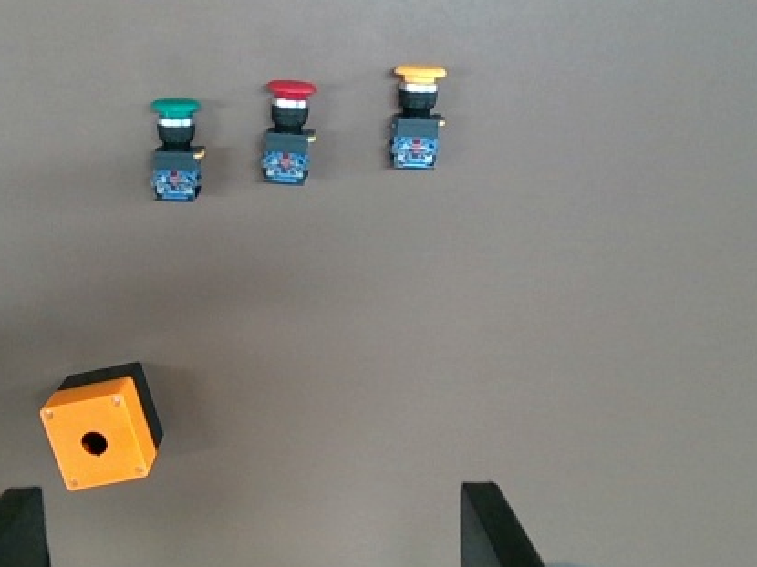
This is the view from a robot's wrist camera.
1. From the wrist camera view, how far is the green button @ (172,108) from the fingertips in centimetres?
Around 41.6 centimeters, I'd say.
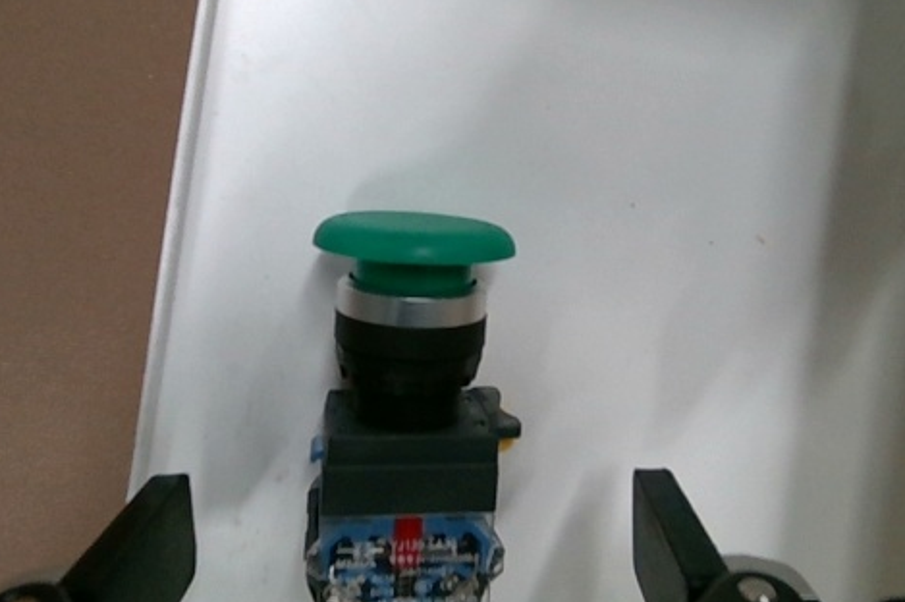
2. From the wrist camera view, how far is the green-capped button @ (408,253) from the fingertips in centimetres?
Around 6.0 centimeters, I'd say.
